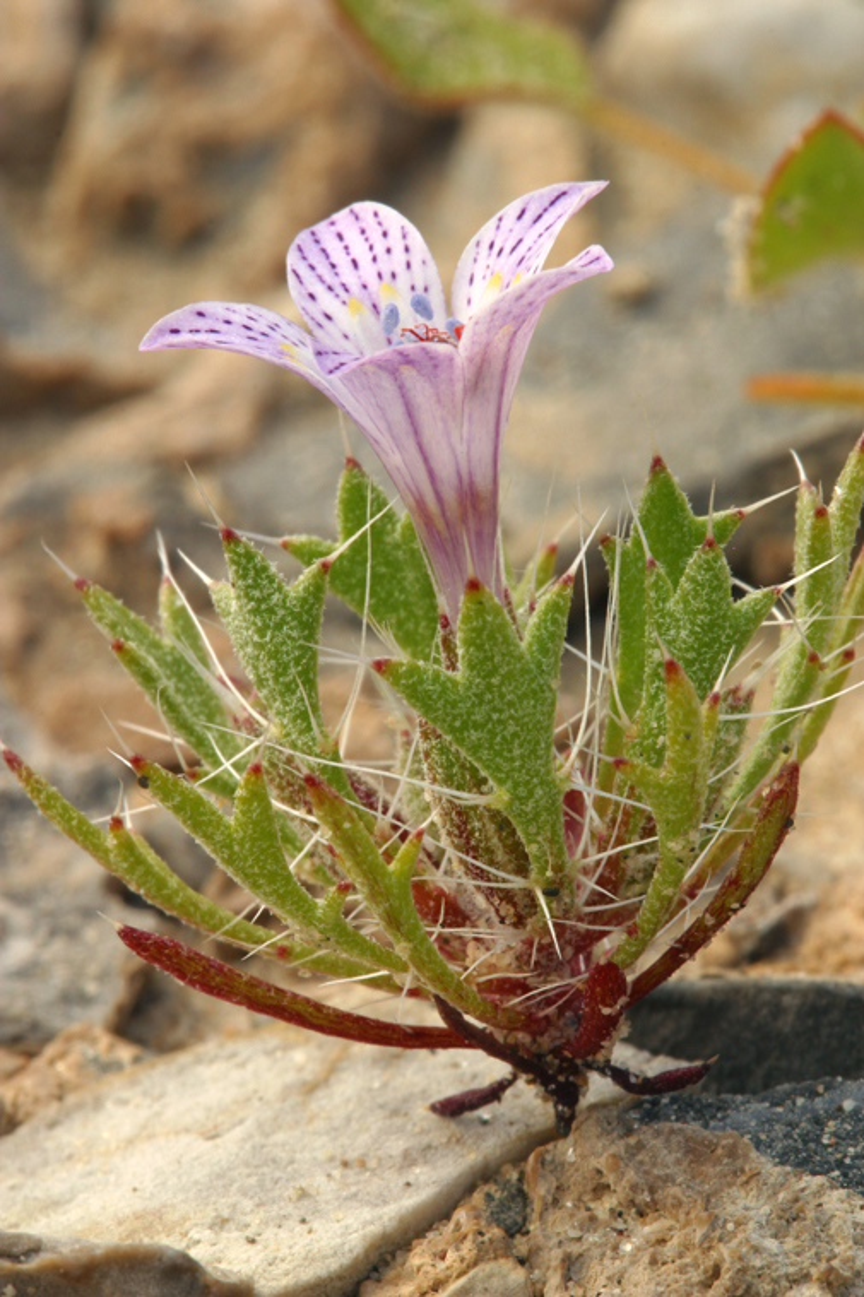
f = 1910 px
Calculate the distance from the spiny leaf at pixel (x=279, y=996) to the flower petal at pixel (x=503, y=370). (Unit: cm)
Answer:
3
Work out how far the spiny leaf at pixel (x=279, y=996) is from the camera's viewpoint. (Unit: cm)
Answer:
8
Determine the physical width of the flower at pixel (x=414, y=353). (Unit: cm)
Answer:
2
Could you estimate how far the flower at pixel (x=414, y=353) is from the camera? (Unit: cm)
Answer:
7
